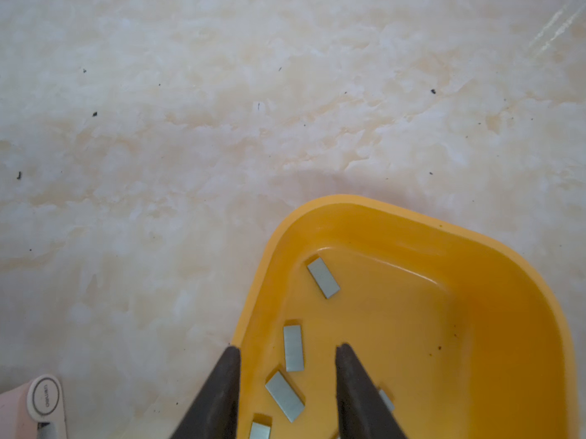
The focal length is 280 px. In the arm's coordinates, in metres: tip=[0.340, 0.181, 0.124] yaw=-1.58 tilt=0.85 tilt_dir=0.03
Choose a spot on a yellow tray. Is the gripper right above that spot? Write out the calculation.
Yellow tray: at (445, 312)
Where the gripper would land: (290, 340)
Gap right in the picture: about 0.113 m
Gap up in the picture: about 0.017 m
Picture right, in the arm's axes = (cos(yaw), sin(yaw)) = (cos(-1.58), sin(-1.58)) = (-0.009, -1.000)
Picture up, in the arm's axes = (-sin(yaw), cos(yaw)) = (1.000, -0.009)
Move = gap right * picture right + gap up * picture up = 0.113 * (-0.009, -1.000) + 0.017 * (1.000, -0.009) = (0.016, -0.113) m
Goal = tip + move = (0.340, 0.181) + (0.016, -0.113) = (0.356, 0.068) m
Length of the move = sqrt(0.016^2 + (-0.113)^2) = 0.114 m
Lined up (within 0.02 m)? 0.114 >= 0.02, so no
